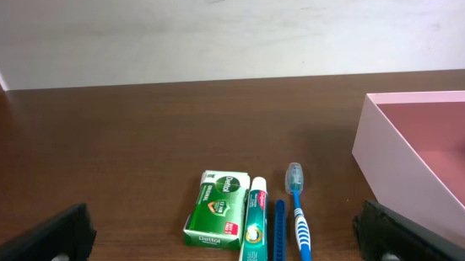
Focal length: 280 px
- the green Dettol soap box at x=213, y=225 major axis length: 8 cm
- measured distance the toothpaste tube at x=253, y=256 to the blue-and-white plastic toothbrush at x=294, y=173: 11 cm
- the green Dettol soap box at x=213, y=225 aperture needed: 5 cm
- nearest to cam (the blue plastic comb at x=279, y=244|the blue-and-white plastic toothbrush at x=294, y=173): the blue plastic comb
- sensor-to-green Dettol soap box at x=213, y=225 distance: 26 cm
